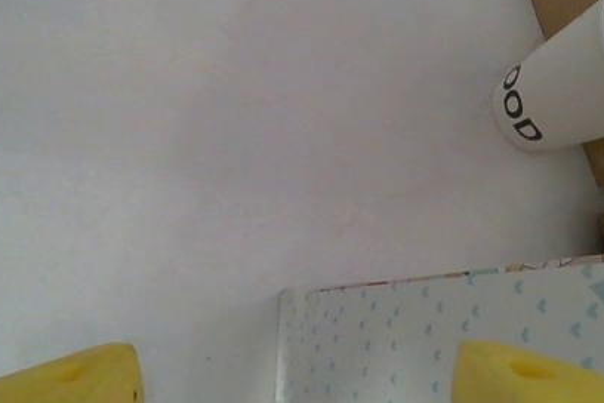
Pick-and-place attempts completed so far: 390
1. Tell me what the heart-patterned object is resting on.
A plain whitish surface.
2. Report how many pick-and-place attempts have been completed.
390 pick-and-place attempts have been completed.
3. Compute the distance along the gripper's forward axis from the finger tips to the spot seen at (435, 378). Give it in centimetres. Reply in plain English.
6.1 cm ahead.
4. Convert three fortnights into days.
42 days.
5. How do I reposition the tool tip sideways and up or down so it's aimed at the spot seen at (435, 378)? Give it in centimetres. Reply in plain English.
Move 4.3 cm right and 6.6 cm down.
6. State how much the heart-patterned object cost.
Can't tell from the photo.
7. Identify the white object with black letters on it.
It is a white cup.
